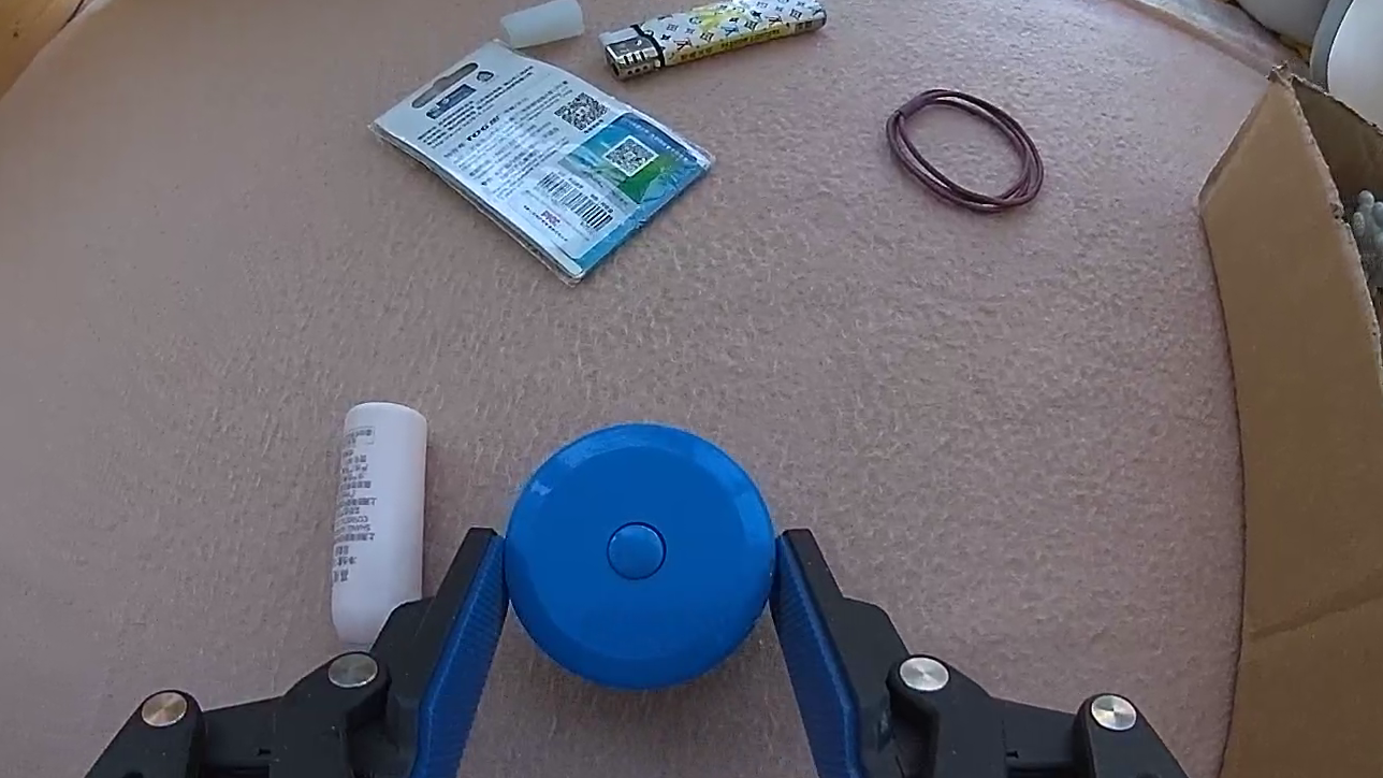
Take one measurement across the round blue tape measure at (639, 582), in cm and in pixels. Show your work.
Real span ≈ 4.8 cm
Endpoints: (639, 423), (639, 688)
Span in the image = 688 − 423 = 265 px
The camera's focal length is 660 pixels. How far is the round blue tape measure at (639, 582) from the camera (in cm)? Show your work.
Distance = focal length × real span / span in the image = 660 × 4.8 / 265 = 12.0 cm
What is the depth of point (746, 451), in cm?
14.9
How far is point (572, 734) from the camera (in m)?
0.125
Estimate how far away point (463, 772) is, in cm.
12.3
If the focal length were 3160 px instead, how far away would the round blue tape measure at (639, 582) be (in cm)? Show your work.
Distance = focal length × real span / span in the image = 3160 × 4.8 / 265 = 57.2 cm
